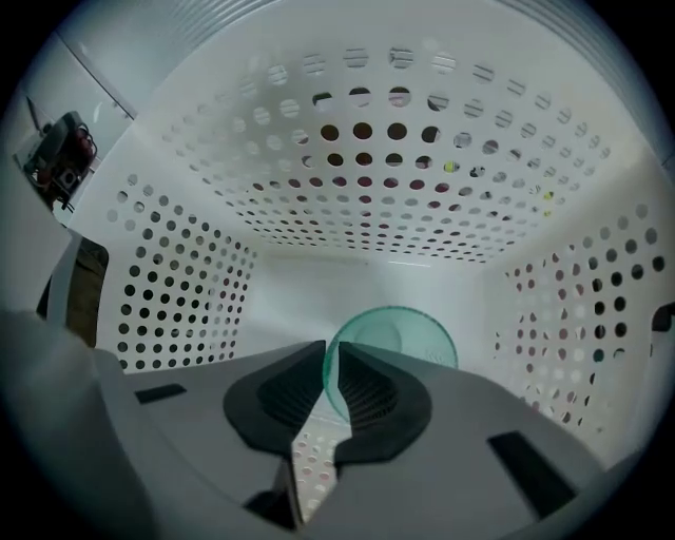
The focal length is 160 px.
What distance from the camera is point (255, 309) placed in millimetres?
213

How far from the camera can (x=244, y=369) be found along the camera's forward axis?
0.066m

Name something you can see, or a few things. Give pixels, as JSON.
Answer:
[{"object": "cup", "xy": [400, 335]}, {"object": "basket", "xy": [180, 285]}]

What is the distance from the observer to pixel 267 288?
0.717ft

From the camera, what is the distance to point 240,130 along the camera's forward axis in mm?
68

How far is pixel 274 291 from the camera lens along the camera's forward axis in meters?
0.217
